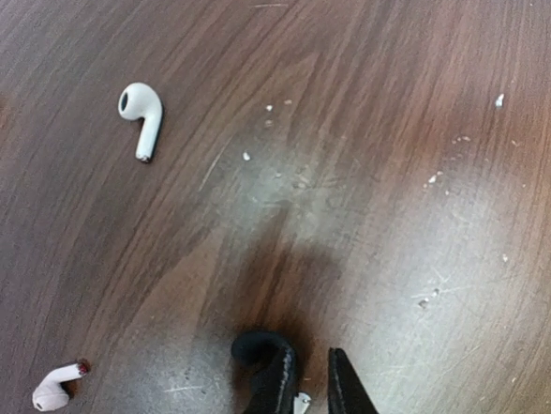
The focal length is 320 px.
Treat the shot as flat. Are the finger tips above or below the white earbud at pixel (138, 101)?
The finger tips appear below the white earbud at pixel (138, 101) in the shot.
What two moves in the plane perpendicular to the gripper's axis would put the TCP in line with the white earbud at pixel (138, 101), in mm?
The gripper should go 68 millimeters left and 77 millimeters up.
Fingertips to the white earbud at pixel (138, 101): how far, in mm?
It's 114 millimeters.
